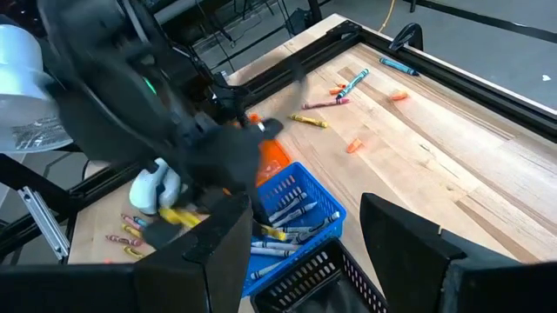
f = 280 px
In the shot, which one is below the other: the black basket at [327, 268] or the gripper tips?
The black basket at [327, 268]
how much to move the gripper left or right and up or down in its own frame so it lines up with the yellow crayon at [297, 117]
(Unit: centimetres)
Right by 1.3 centimetres, then down by 6.3 centimetres
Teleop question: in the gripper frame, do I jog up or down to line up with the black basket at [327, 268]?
Down
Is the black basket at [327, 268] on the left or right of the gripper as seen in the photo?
Right
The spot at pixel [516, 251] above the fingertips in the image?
No
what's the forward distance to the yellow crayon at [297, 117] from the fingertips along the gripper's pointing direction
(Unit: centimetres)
About 42.8 centimetres
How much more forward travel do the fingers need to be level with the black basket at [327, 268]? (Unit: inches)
About 6.3 inches
